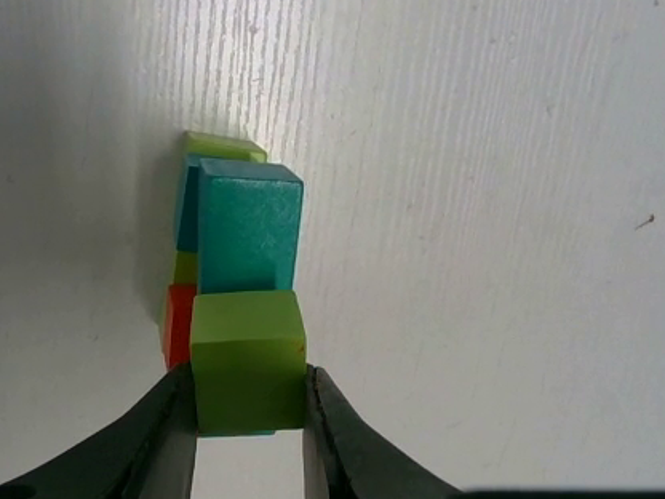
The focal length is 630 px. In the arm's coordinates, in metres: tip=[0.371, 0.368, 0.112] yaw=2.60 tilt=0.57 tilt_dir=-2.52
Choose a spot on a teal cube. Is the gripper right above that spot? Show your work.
Teal cube: pixel (251, 202)
Where the gripper would land: (252, 381)
Gap right in the picture ≈ 0.005 m
Gap up in the picture ≈ 0.038 m
Picture right, in the arm's axes = (cos(yaw), sin(yaw)) = (cos(2.60), sin(2.60)) = (-0.857, 0.516)
Picture up, in the arm's axes = (-sin(yaw), cos(yaw)) = (-0.516, -0.857)
Move = gap right · picture right + gap up · picture up = 0.005 · (-0.857, 0.516) + 0.038 · (-0.516, -0.857) = (-0.024, -0.030) m
Goal = tip + move = (0.371, 0.368) + (-0.024, -0.030) = (0.347, 0.338) m
Distance to move = √((-0.024)² + (-0.030)²) = 0.038 m
Lined up (within 0.02 m)? 0.038 ≥ 0.02, so no
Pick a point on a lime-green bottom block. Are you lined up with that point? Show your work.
Lime-green bottom block: pixel (248, 338)
Where the gripper would land: (252, 381)
Gap right in the picture ≈ -0.002 m
Gap up in the picture ≈ 0.015 m
Picture right, in the arm's axes = (cos(yaw), sin(yaw)) = (cos(2.60), sin(2.60)) = (-0.857, 0.516)
Picture up, in the arm's axes = (-sin(yaw), cos(yaw)) = (-0.516, -0.857)
Move = gap right · picture right + gap up · picture up = -0.002 · (-0.857, 0.516) + 0.015 · (-0.516, -0.857) = (-0.006, -0.014) m
Goal = tip + move = (0.371, 0.368) + (-0.006, -0.014) = (0.365, 0.354) m
Distance to move = √((-0.006)² + (-0.014)²) = 0.015 m
Lined up (within 0.02 m)? 0.015 < 0.02, so yes
